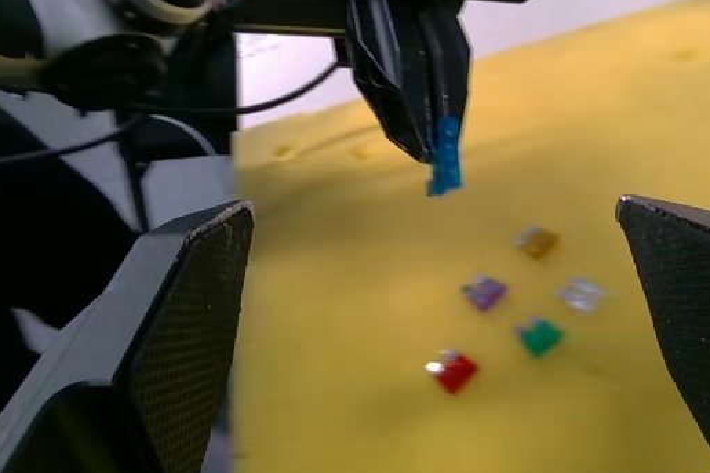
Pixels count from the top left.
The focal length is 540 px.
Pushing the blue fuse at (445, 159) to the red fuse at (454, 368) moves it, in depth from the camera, farther
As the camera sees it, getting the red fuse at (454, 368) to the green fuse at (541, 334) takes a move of 4.4cm right, 1.5cm up and 0.6cm forward.
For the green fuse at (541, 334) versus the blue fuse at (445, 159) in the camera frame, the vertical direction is down.
